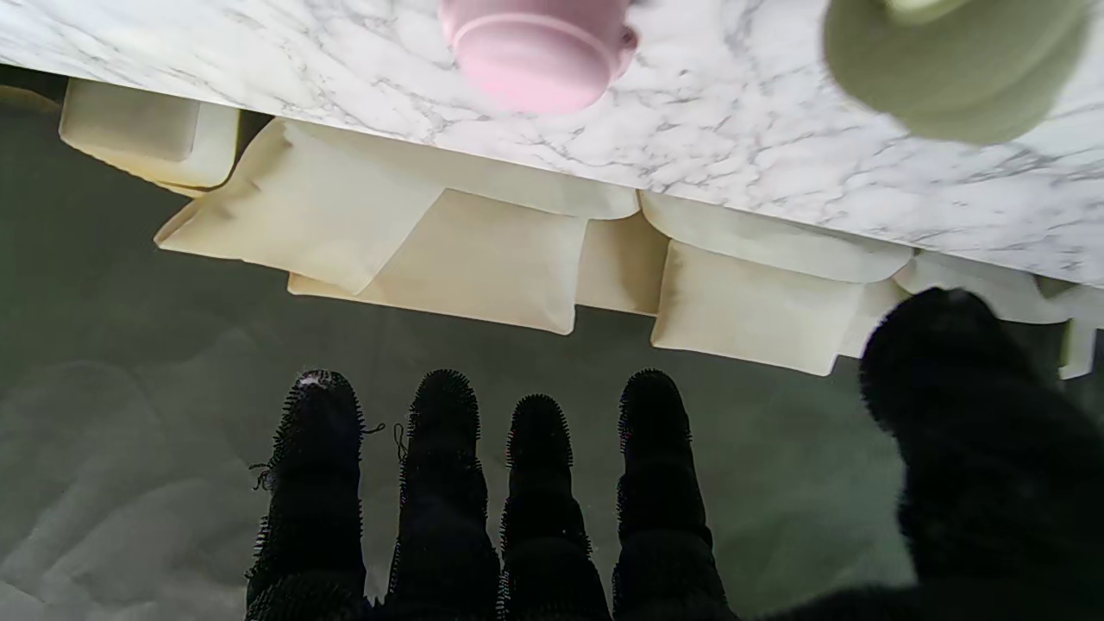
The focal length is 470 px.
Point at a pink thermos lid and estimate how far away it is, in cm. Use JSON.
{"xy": [542, 50], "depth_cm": 16.0}
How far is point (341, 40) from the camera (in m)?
0.263
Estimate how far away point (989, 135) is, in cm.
14.5
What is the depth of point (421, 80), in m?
0.299
